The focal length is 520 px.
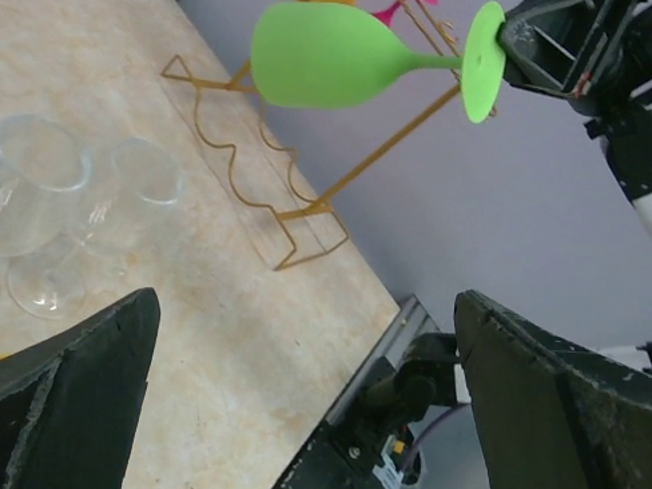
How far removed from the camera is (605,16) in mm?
380

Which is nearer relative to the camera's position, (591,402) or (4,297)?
(591,402)

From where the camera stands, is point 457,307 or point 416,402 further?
point 416,402

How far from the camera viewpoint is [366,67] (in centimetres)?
36.3

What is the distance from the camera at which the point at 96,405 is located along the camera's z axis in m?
0.106

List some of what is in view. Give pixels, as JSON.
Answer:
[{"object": "green wine glass", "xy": [323, 54]}, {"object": "wine glass rack", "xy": [310, 250]}]

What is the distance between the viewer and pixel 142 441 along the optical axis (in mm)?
448

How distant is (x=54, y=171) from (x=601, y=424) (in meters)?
0.324

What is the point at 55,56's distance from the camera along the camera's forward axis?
616 mm

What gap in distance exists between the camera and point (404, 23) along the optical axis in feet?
2.736

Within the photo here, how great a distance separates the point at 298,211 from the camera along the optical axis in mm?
749

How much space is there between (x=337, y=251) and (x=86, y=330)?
2.477 feet

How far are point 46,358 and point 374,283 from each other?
0.812 metres

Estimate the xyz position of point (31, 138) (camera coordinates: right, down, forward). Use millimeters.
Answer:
(-181, -65, 310)

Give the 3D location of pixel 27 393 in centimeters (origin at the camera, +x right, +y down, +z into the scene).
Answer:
(-4.7, 2.3, 8.0)

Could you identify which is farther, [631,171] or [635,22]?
[631,171]

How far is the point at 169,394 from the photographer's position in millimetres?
493

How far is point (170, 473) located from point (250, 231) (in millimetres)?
345
